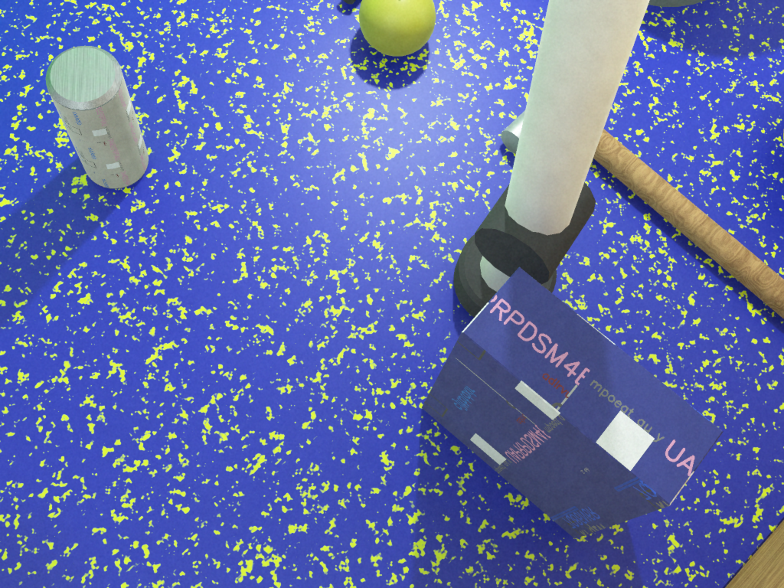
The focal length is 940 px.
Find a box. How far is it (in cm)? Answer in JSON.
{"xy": [566, 412], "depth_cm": 54.9}
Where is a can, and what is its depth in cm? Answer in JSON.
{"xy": [98, 115], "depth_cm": 67.6}
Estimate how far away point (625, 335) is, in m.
0.784
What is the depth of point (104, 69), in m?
0.673
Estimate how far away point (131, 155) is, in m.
0.750
